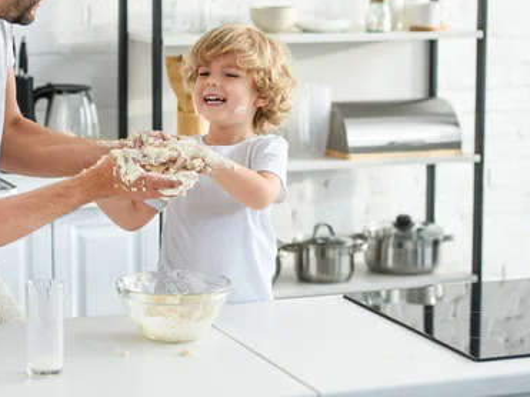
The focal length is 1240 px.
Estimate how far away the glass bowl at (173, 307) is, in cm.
210.4
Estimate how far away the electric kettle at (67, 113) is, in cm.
375.6
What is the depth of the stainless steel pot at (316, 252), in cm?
394.5
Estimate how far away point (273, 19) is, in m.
3.834
